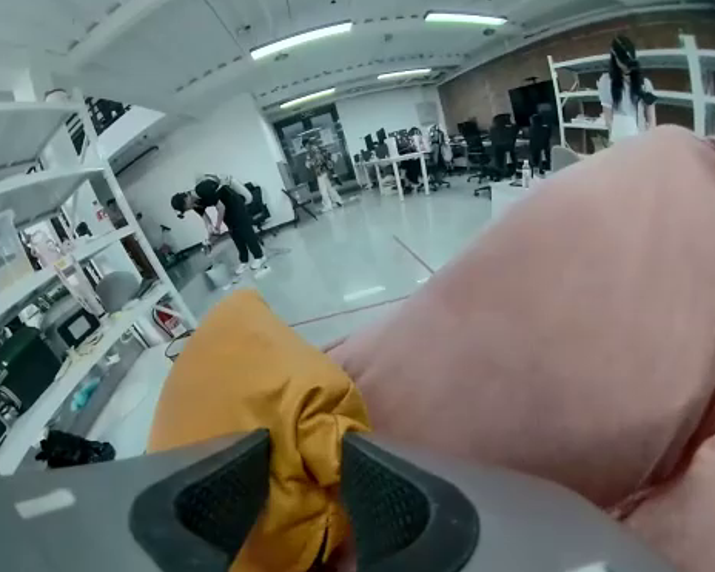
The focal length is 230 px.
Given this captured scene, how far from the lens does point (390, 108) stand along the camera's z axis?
4975 mm

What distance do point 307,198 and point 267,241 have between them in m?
1.271

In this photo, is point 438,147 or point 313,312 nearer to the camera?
point 313,312

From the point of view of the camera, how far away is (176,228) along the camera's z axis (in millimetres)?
3987

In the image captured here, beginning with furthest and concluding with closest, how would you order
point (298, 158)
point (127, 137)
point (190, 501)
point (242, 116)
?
point (298, 158), point (242, 116), point (127, 137), point (190, 501)

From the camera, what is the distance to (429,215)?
2970 millimetres

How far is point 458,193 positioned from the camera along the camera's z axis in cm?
369.4

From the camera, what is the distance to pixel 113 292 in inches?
35.93

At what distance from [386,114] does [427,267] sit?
497.6 cm

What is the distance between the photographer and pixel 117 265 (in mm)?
1160

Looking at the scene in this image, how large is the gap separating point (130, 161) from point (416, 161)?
17.734ft

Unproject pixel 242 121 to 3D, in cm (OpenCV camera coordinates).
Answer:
(-199.5, -322.6, 367.5)

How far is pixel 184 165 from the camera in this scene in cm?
359.3

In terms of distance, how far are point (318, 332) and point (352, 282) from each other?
591 mm

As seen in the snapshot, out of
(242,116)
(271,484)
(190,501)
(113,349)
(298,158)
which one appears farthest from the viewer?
(298,158)

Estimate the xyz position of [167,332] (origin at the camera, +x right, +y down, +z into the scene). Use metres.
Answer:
(-1.484, 0.334, 1.423)

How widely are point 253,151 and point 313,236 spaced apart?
2370 mm

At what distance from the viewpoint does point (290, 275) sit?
7.737ft

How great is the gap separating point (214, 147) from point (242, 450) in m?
5.247

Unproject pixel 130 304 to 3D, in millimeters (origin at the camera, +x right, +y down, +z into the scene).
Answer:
(-1267, 66, 930)

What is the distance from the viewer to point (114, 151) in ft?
7.593

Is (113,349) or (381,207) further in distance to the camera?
(381,207)

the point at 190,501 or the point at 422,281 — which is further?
the point at 422,281
